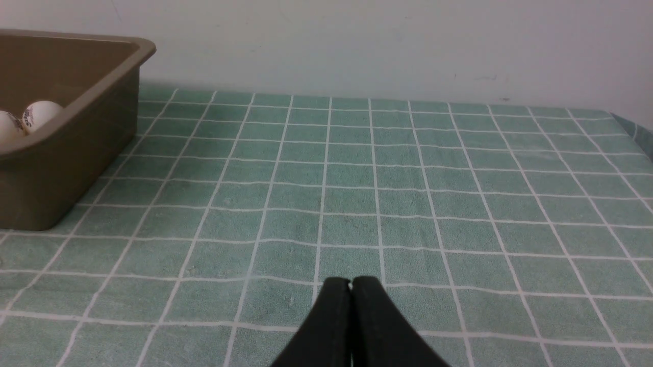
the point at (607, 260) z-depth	364 millimeters.
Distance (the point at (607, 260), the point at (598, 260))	8 millimeters.
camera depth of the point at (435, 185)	438 millimeters.
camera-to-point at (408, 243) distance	367 millimeters.
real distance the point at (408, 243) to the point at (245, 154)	196 millimeters.
